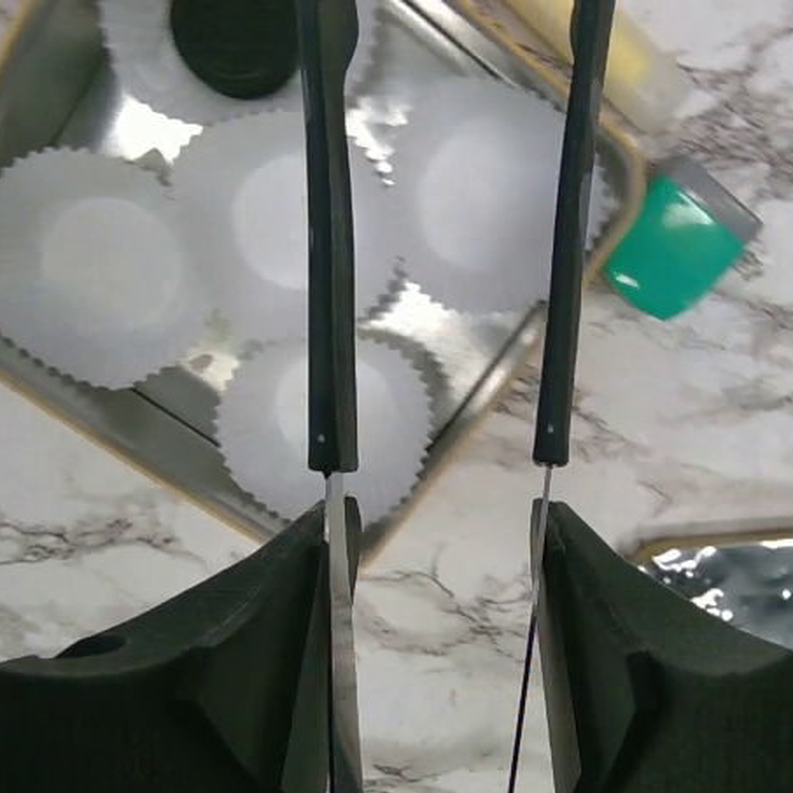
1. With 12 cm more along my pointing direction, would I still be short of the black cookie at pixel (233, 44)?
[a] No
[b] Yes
b
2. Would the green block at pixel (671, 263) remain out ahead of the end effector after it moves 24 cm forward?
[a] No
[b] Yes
a
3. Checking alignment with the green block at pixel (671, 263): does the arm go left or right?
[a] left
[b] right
b
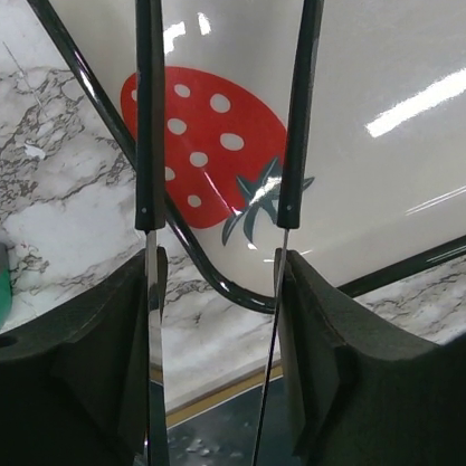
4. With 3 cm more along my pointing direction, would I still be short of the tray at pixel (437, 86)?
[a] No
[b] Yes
b
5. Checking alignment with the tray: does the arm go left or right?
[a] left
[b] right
b
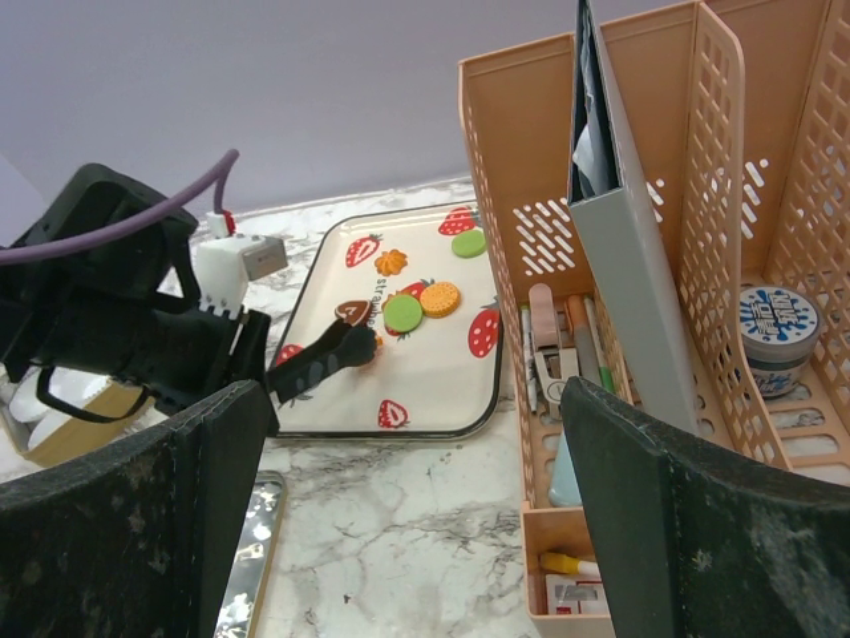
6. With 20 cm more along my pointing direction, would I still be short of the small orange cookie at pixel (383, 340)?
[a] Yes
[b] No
a
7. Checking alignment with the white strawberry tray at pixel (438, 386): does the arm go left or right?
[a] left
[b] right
b
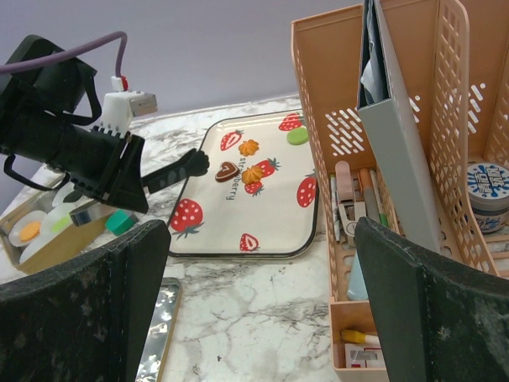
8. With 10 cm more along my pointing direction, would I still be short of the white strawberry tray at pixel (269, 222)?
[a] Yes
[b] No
a
